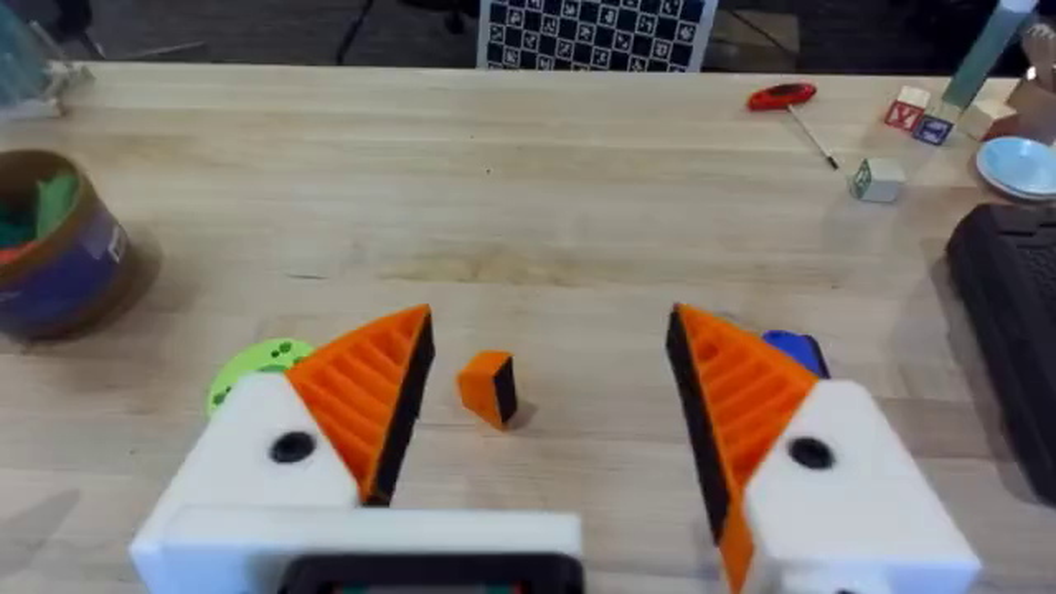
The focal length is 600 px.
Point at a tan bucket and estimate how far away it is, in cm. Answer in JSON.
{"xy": [50, 240], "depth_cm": 44.4}
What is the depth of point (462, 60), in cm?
229.8
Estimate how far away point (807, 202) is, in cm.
57.9
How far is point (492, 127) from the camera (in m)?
0.655
